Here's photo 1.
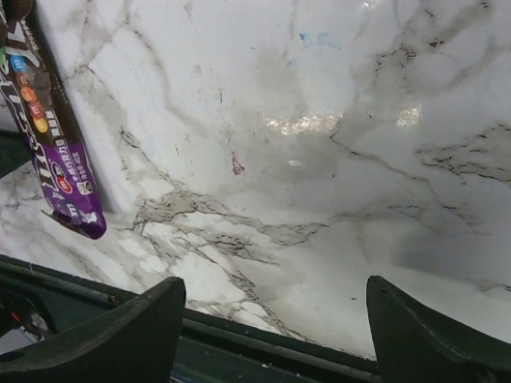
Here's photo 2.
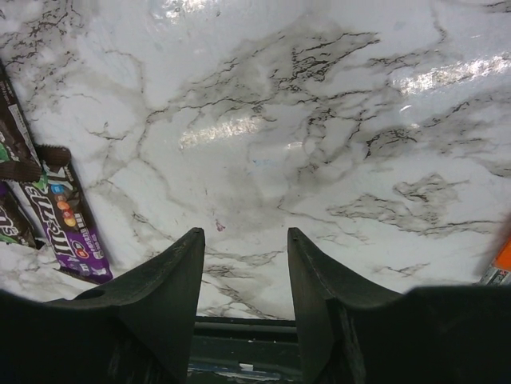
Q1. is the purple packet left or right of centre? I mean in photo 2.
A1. left

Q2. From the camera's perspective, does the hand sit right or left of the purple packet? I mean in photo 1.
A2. right

